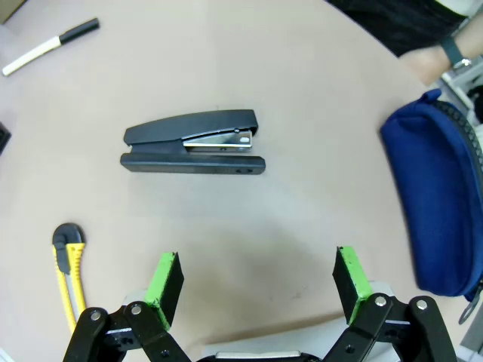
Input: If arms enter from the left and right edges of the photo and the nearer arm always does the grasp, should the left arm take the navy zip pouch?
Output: no
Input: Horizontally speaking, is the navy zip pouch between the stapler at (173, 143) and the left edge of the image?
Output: no
